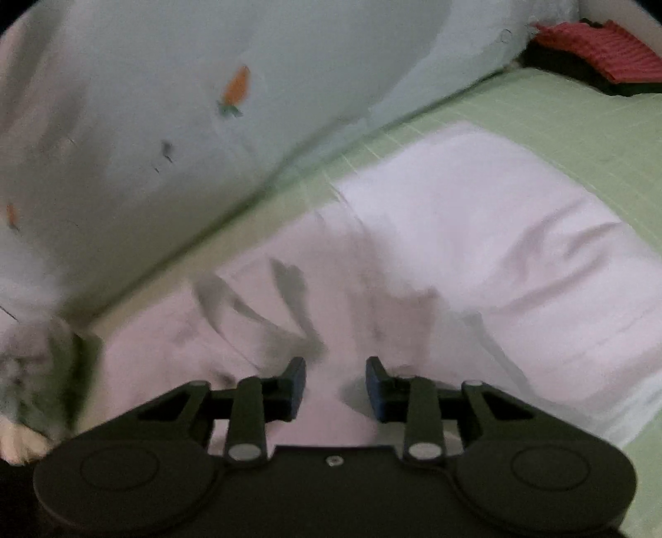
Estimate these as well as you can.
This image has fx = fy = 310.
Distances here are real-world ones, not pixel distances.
As the crow flies, the spot at (197,497) to the spot at (434,109) is 0.54m.
As the crow flies, the spot at (494,253) to the spot at (119,314) is 0.64m.
As the crow flies, the spot at (448,178) to the spot at (341,25) is 0.23m.
From where the picture was taken, the spot at (255,206) is about 0.45m away.
Weighing the spot at (119,314) against the spot at (448,178) for camera distance, the nearer is the spot at (448,178).
The camera is separated from the spot at (341,25) by 0.27m.
Seen from the camera, of the spot at (494,253) and the spot at (434,109) the further one is the spot at (434,109).
